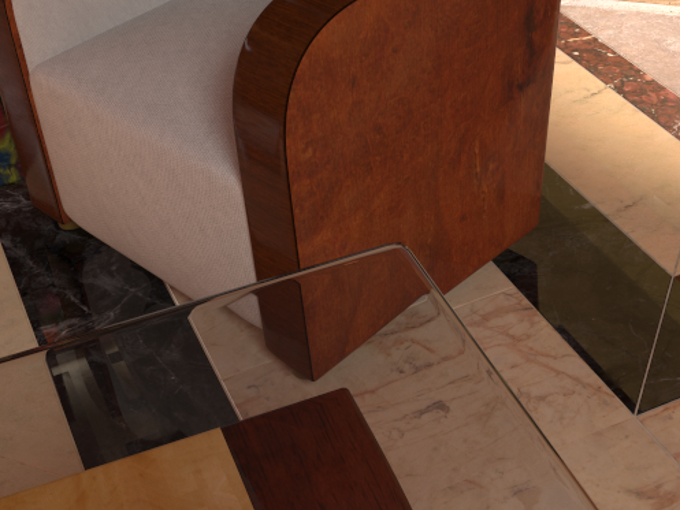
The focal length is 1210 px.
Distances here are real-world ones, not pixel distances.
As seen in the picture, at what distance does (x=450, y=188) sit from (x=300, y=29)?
0.41 metres

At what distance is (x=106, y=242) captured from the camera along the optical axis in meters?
2.02

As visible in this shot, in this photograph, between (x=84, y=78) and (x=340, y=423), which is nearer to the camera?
(x=340, y=423)

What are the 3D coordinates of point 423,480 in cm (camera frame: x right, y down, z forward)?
(7, 19, 99)

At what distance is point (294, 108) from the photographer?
57.7 inches

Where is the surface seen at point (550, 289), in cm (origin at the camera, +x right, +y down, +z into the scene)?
(34, 5, 194)

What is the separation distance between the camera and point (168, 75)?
1.80 metres

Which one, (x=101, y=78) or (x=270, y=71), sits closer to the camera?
(x=270, y=71)

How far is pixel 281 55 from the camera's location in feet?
4.79

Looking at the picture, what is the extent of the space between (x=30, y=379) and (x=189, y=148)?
622mm

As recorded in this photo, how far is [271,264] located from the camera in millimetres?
1643

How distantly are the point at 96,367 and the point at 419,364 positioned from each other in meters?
0.30

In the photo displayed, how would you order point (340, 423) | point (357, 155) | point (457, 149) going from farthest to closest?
point (457, 149) → point (357, 155) → point (340, 423)

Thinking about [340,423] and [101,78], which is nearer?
[340,423]

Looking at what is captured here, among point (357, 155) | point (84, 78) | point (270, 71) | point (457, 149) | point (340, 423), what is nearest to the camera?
point (340, 423)

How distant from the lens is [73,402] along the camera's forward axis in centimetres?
110

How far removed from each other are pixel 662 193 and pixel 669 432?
0.58m

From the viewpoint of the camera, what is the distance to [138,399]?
1097mm

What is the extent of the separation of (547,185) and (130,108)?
78 centimetres

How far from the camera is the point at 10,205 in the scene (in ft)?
7.38

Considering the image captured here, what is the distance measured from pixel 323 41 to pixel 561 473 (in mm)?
667

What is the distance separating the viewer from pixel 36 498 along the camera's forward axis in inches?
39.8

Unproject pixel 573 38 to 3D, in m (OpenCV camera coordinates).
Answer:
(0.49, -0.46, 2.58)
